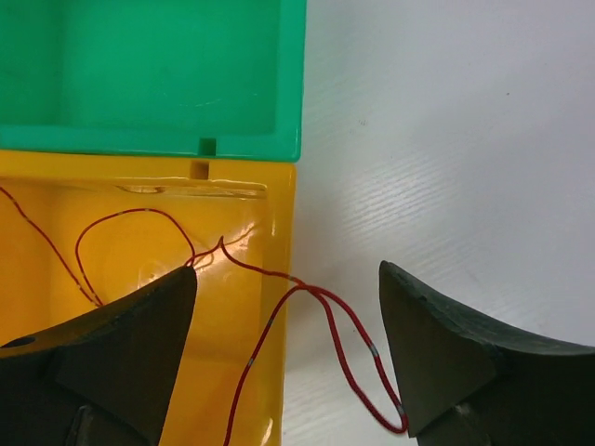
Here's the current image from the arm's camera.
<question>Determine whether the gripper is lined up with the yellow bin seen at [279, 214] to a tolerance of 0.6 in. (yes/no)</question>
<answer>no</answer>
